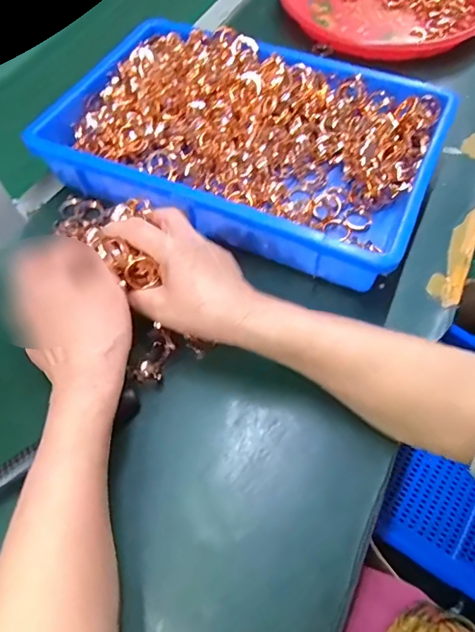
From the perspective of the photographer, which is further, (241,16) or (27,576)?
(241,16)

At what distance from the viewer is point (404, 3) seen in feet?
2.016

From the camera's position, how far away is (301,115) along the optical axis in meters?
0.471

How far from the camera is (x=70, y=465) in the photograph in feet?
0.844

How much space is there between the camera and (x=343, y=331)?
0.991 feet

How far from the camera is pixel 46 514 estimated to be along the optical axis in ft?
0.805

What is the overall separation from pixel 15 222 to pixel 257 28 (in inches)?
16.27

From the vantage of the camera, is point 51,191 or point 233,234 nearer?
point 233,234

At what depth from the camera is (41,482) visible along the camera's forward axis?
0.254 meters

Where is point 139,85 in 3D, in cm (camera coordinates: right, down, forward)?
(-10.3, -24.3, 46.6)

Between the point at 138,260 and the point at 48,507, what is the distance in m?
0.168

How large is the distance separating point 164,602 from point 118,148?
405 mm

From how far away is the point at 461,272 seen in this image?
0.404 meters

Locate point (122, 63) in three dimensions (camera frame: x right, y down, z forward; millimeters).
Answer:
(-123, -271, 475)

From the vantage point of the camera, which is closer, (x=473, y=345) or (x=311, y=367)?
(x=311, y=367)

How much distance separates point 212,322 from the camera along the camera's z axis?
310 mm

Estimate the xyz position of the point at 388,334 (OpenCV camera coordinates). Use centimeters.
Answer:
(10.5, 1.3, 30.8)

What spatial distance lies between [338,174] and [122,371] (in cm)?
31.4

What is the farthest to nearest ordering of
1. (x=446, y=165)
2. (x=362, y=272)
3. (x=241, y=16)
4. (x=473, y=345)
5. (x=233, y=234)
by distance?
1. (x=473, y=345)
2. (x=241, y=16)
3. (x=446, y=165)
4. (x=233, y=234)
5. (x=362, y=272)

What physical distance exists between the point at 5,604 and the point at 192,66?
1.576 feet

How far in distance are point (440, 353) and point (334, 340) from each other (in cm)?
7.3

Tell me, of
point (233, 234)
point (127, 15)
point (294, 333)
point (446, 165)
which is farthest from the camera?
point (127, 15)

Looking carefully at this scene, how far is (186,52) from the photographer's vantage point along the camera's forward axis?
0.467 metres
